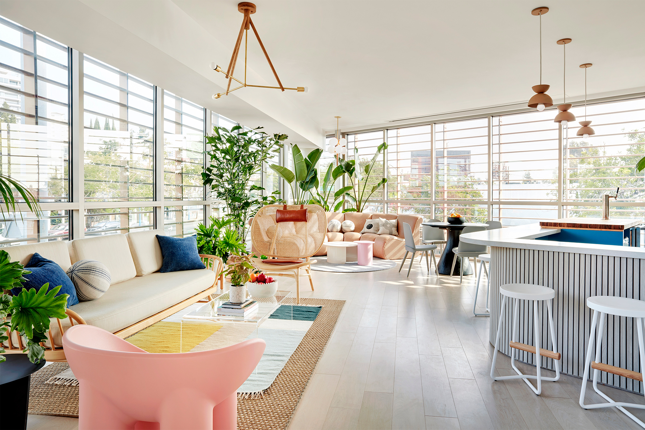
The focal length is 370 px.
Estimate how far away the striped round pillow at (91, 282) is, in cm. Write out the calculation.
Opposite edges: (80, 260), (98, 297)
Physical size ~ 28.8 cm
Size in the image = sqrt((98 - 80)**2 + (297 - 260)**2) = 41 px
Depth = focal length * physical size / size in the image = 370 * 28.8 / 41 = 259.9 cm
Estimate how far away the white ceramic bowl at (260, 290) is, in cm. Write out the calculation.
Opposite edges: (247, 289), (277, 288)
Physical size ~ 25.8 cm
Size in the image = sqrt((277 - 247)**2 + (289 - 288)**2) = 30 px
Depth = focal length * physical size / size in the image = 370 * 25.8 / 30 = 318.2 cm
